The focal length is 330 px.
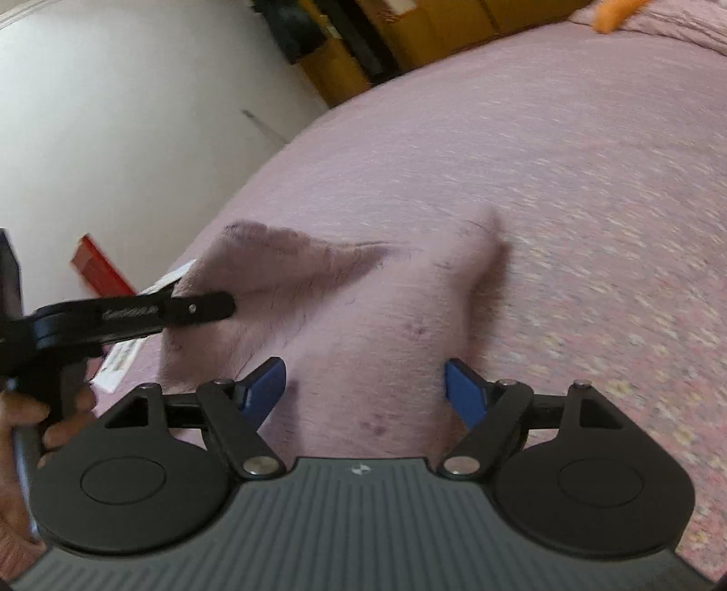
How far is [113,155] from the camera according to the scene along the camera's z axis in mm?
1489

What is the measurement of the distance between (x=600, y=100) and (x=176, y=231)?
2.07 meters

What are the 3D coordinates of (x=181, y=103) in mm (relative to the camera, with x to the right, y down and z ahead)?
(-1265, -1270, 1879)

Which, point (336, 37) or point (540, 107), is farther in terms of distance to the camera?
point (336, 37)

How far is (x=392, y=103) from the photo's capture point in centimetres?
85.5

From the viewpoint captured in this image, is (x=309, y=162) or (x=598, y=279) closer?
(x=598, y=279)

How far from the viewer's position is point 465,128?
1.480ft

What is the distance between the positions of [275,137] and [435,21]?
1624 millimetres

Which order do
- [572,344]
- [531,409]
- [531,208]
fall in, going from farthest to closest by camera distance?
[531,208], [572,344], [531,409]

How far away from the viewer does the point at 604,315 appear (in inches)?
6.11

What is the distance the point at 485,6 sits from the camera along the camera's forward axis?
1702mm

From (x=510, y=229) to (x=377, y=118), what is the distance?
2.223 ft

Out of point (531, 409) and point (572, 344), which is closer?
point (531, 409)

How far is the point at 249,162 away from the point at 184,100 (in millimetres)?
712

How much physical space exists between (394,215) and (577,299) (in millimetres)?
229

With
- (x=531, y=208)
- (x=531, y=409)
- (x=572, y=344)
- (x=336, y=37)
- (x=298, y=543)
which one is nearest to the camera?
(x=298, y=543)

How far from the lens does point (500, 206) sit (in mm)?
277

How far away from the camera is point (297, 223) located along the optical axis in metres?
0.51

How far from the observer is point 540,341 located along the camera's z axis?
0.17 metres

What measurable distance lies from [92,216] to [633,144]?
2087mm

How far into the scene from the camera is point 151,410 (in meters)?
0.07

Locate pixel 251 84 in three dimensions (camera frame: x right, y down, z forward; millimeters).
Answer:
(-942, -1702, 2404)

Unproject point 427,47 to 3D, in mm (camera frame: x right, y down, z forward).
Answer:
(535, -1921, 2208)
